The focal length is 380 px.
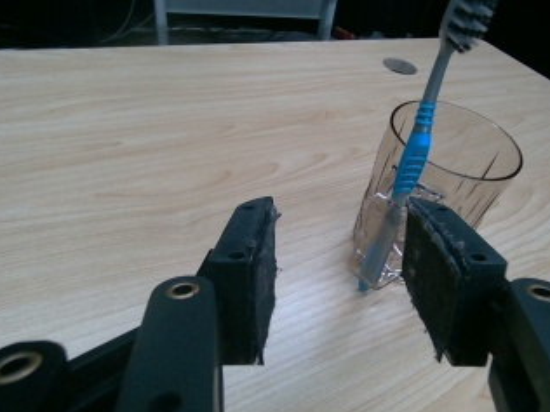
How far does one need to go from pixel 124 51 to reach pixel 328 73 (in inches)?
9.28

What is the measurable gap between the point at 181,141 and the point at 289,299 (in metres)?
0.175

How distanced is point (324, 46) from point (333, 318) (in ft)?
1.369

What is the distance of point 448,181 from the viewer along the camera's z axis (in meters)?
0.185

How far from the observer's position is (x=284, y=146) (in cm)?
34.8

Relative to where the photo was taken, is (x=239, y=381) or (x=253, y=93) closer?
(x=239, y=381)

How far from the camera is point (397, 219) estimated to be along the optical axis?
19.2 cm

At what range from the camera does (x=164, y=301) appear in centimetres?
6.7

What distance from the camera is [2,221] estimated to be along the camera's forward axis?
10.05 inches

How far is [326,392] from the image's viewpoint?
0.200 m

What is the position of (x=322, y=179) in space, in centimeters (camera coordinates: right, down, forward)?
(4.1, -2.2, 32.3)

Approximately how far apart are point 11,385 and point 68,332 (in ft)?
0.587

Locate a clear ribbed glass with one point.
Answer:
(448, 183)

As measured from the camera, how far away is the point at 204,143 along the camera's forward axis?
1.107ft

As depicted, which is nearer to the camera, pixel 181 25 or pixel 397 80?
pixel 397 80

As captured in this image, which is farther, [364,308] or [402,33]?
[402,33]

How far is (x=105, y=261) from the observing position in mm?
243

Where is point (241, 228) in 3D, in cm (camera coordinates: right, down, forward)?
(-0.8, 0.5, 8.8)
